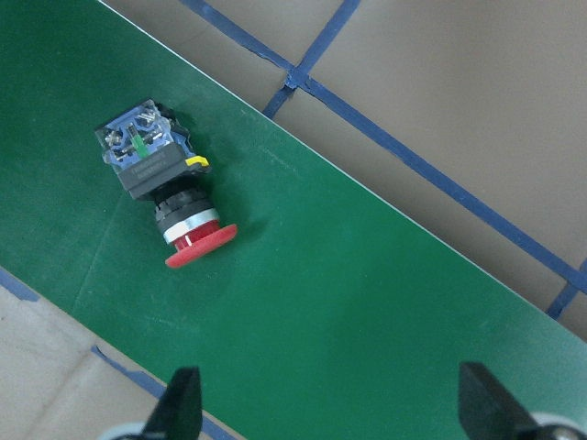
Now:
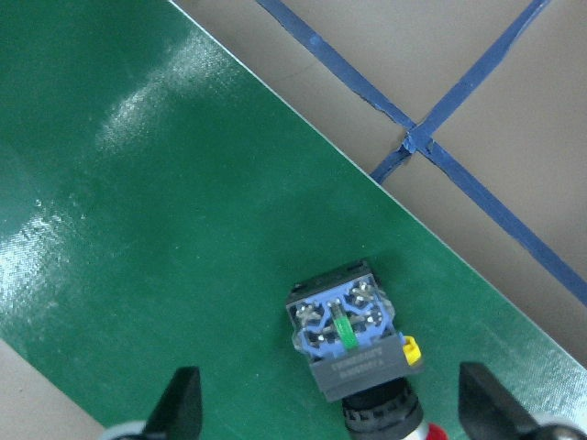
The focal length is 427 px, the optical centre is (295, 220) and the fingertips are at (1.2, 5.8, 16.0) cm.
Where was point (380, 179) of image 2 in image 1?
[270, 112]
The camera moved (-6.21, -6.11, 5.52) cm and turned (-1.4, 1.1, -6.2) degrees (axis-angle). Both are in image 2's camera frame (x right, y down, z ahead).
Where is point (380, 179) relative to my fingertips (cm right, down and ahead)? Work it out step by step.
In image 1: (270, 112)
Lens distortion: small
With the camera's turn undone = (270, 112) rotated by (1.4, -1.1, 6.2) degrees = (274, 98)
Disparity in x = 274 - 380 = -106 px
Pixels from centre = 274 - 295 = -21 px
Depth = (focal length * move right - pixels from centre * move ahead) / disparity = (427 * (-6.21) - (-21) * 5.52) / (-106) = (-2651.67 - (-115.92)) / (-106) = -2535.75 / (-106) = 23.9 cm
Right of the camera = (x - centre x) * depth / focal length = (380 - 295) * 23.9 / 427 = 4.8 cm
Down from the camera = (y - centre y) * depth / focal length = (179 - 220) * 23.9 / 427 = -2.3 cm
From the fingertips = (right, down, depth) - fingertips = (4.8, -2.3, 23.9) - (1.2, 5.8, 16.0) = (3.6, -8.1, 7.9) cm
Between the fingers? no
